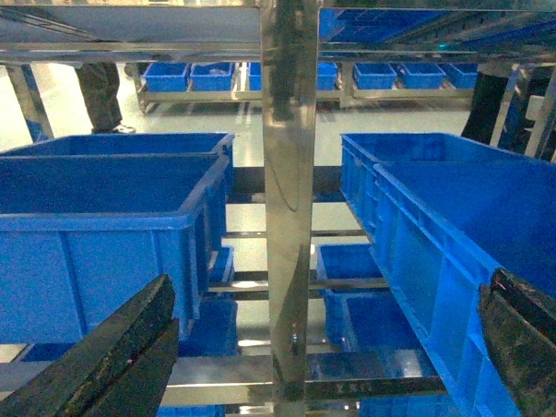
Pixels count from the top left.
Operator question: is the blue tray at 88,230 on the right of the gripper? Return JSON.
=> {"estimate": false}
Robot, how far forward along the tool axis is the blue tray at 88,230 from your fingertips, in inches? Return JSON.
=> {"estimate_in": 10.1}
